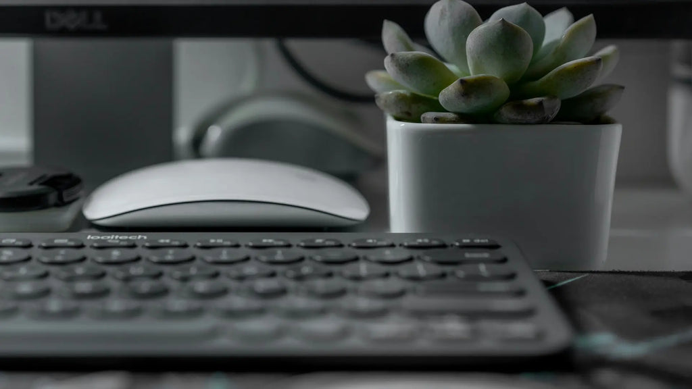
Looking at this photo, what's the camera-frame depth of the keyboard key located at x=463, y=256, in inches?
14.6 inches
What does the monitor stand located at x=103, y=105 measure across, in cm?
7.0 centimeters
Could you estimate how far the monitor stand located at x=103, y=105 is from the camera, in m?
0.548 meters
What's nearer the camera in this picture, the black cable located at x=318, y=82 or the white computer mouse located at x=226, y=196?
the white computer mouse
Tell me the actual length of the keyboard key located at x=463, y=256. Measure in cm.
2.9 centimeters
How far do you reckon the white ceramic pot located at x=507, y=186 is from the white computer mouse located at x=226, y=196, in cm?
11.0 centimeters
